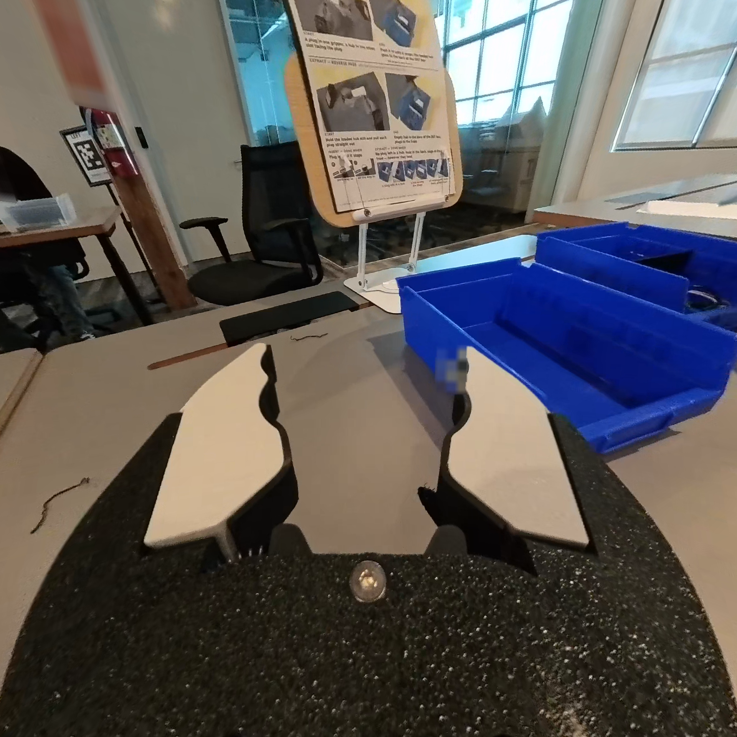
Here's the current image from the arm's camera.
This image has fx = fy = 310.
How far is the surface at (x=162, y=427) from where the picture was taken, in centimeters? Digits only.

8.2

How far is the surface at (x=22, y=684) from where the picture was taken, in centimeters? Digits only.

4.1

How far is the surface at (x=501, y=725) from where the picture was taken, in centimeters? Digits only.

3.6

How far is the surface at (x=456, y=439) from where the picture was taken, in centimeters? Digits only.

7.9

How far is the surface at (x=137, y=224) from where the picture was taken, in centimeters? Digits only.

200.6

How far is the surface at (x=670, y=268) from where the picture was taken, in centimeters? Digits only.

53.6

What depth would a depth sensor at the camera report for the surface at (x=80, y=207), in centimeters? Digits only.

277.6

